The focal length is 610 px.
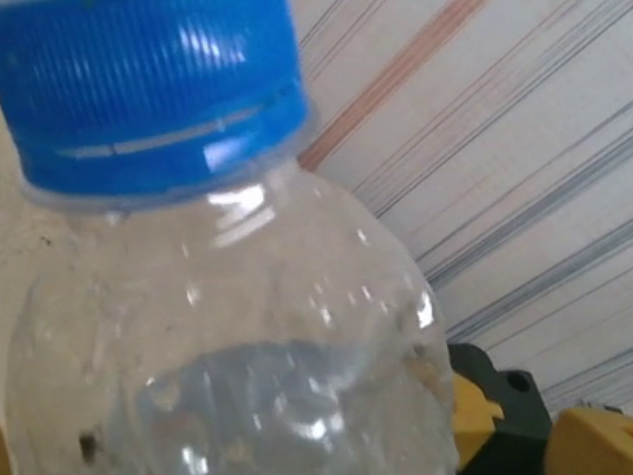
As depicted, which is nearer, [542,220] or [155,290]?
[155,290]

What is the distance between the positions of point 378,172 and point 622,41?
0.984ft

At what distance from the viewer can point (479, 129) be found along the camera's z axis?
700 millimetres

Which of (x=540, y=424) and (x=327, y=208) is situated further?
(x=540, y=424)

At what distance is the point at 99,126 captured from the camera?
0.260 ft

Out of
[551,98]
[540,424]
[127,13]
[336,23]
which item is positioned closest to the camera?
[127,13]

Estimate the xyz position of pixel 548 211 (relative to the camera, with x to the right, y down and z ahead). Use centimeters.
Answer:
(25.5, -2.9, 68.6)

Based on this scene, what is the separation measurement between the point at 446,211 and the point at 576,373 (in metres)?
0.236

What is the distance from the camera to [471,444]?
0.137 metres

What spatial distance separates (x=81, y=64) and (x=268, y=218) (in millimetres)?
33

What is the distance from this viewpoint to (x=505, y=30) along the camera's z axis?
0.658 meters

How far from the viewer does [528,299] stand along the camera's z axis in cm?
72.3

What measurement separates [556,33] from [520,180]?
0.521 ft

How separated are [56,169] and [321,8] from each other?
2.396ft

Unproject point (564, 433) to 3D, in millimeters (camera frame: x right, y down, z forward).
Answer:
(36, 28, 91)

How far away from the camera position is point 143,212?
77 millimetres

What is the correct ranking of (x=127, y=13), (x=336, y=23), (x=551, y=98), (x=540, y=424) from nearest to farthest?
(x=127, y=13) < (x=540, y=424) < (x=551, y=98) < (x=336, y=23)

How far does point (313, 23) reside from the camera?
0.767m

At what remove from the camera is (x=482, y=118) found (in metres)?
0.696

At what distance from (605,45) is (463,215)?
233mm

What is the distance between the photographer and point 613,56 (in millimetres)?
616

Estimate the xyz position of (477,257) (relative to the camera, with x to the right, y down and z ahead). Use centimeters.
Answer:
(19.1, 2.4, 74.0)

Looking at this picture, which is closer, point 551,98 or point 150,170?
point 150,170
